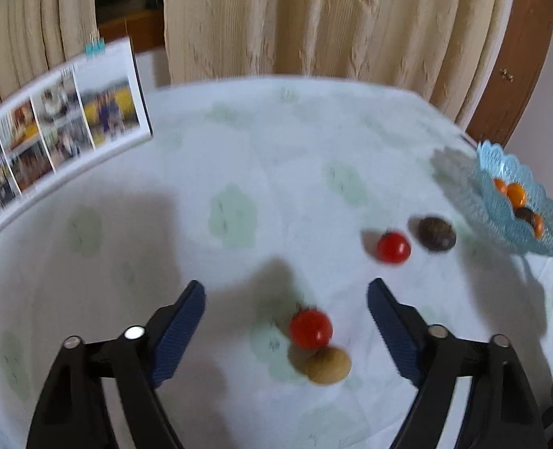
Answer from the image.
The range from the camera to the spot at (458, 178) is 0.282 m.
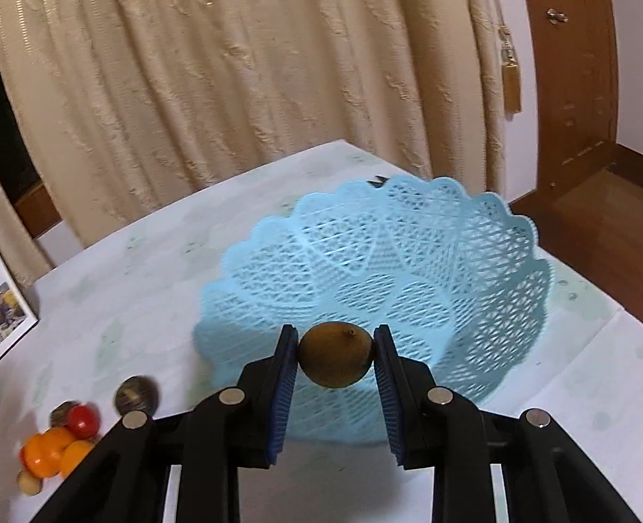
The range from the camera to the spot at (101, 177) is 0.611 m.
